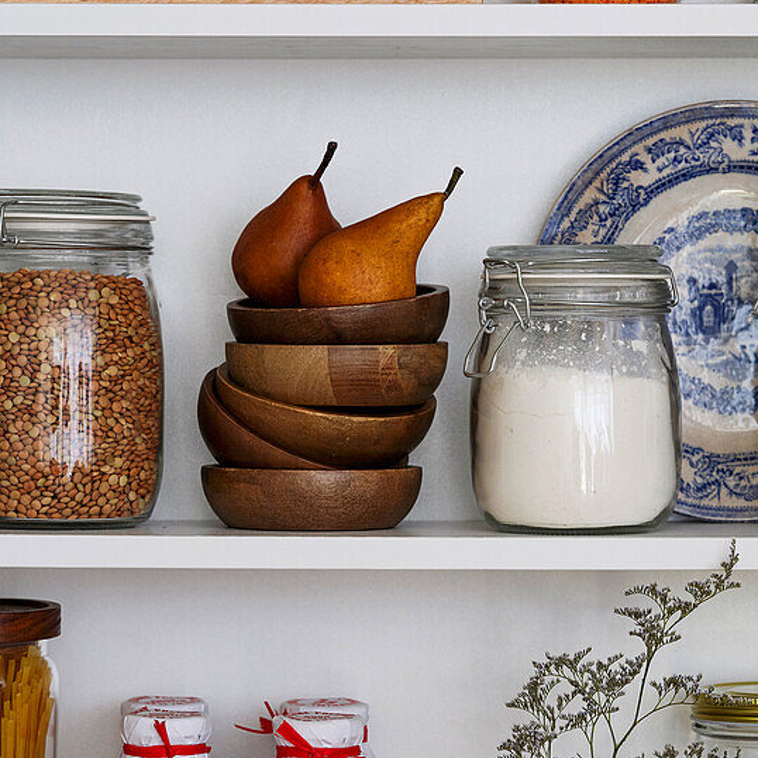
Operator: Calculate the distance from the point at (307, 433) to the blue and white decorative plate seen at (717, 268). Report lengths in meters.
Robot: Approximately 0.29 m
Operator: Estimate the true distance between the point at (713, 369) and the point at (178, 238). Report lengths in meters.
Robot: Approximately 0.34 m
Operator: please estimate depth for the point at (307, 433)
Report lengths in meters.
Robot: Approximately 1.42 m
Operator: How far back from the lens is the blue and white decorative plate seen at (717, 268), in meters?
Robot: Approximately 1.54 m
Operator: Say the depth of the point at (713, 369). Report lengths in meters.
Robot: Approximately 1.54 m
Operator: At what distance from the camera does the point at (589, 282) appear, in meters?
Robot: Approximately 1.44 m
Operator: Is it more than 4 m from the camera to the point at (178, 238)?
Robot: No
